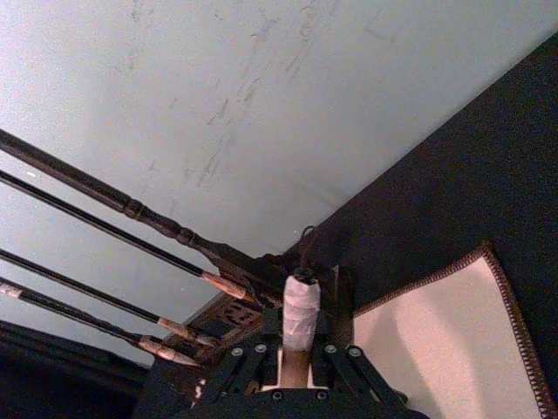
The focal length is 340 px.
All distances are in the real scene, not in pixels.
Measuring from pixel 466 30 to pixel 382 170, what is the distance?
15.6cm

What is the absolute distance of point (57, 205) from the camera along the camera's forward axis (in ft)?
0.765

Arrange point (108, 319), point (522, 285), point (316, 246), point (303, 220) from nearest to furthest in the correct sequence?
point (522, 285)
point (316, 246)
point (303, 220)
point (108, 319)

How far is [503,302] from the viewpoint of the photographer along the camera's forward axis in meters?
0.194

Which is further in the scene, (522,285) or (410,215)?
(410,215)

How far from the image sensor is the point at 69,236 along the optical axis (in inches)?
23.09

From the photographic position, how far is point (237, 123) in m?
0.370

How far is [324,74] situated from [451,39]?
10.7cm

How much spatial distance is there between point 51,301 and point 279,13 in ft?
1.248

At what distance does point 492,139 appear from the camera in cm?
26.4

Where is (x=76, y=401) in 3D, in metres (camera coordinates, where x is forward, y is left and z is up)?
(0.941, 0.556, -0.532)

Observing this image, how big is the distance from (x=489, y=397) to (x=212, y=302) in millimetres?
229

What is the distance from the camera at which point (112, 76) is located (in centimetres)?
34.9

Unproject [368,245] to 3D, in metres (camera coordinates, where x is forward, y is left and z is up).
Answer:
(0.338, -0.090, -0.035)

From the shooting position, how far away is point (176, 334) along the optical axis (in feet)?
1.274

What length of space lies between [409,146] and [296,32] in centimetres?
16.2

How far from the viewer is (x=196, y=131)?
38.6cm

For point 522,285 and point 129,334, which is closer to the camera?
point 522,285

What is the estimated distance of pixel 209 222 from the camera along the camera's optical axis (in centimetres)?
50.1

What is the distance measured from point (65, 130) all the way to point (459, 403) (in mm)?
466

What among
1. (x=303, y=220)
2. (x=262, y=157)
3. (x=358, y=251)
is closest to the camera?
(x=358, y=251)

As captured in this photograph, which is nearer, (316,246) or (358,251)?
(358,251)

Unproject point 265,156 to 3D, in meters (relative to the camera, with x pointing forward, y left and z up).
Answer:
(0.398, 0.013, 0.061)
